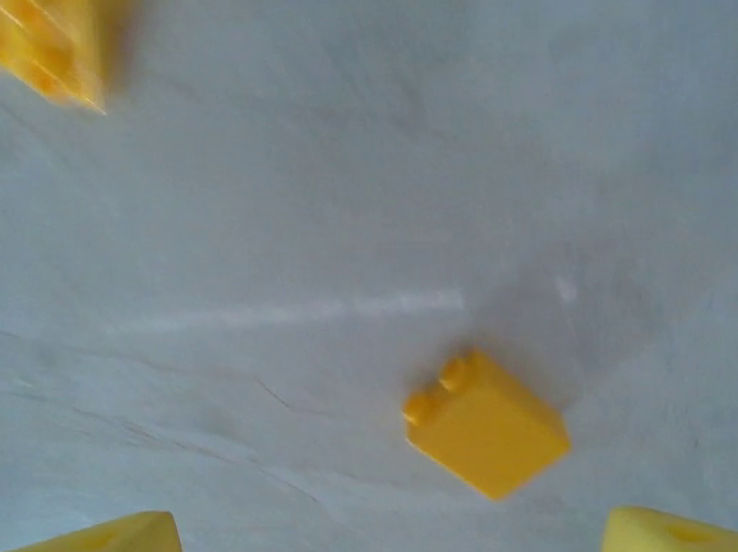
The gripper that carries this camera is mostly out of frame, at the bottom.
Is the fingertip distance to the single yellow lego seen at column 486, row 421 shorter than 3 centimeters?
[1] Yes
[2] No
2
